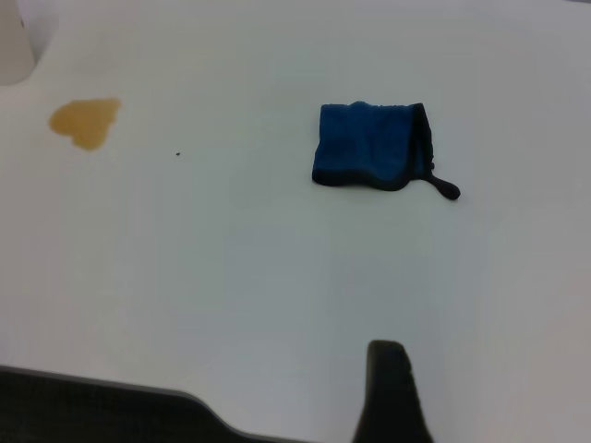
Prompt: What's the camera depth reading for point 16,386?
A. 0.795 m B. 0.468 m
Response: B

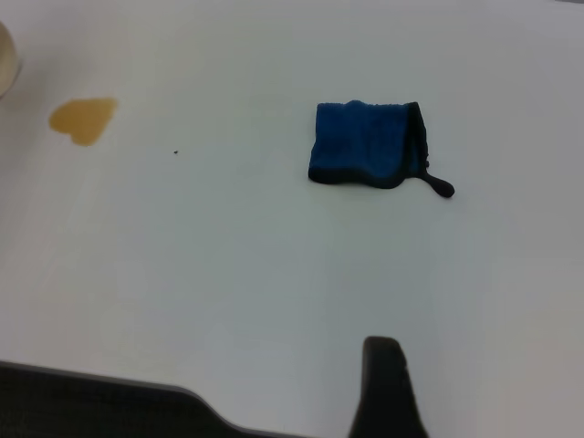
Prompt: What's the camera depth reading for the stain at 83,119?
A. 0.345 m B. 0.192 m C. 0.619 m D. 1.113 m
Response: C

